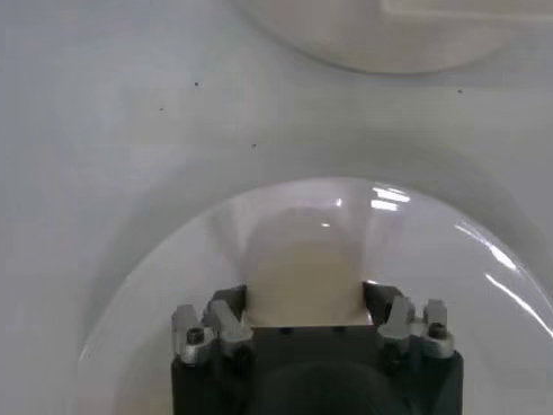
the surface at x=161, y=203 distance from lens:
26cm
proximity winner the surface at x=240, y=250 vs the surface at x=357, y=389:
The surface at x=357, y=389
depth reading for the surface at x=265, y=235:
23cm
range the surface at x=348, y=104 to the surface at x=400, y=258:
11cm
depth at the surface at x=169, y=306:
23cm
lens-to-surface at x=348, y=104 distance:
26cm
